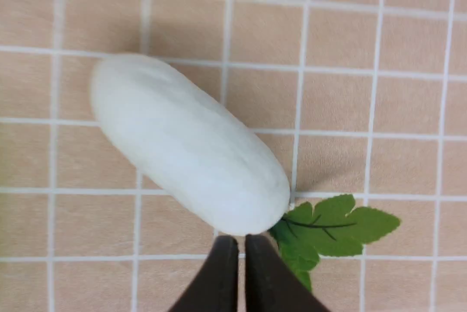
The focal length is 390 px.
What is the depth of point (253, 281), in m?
0.09
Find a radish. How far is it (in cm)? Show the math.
Pixel: (188, 143)
Endpoints: (93, 69), (281, 217)
Apparent span = sqrt((281 - 93)^2 + (217 - 69)^2) = 239 px
True span ≈ 12.3 cm
Depth = focal length * true span / apparent span = 390 * 12.3 / 239 = 20.1 cm
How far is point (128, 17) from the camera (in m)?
0.23
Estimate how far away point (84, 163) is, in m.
0.23
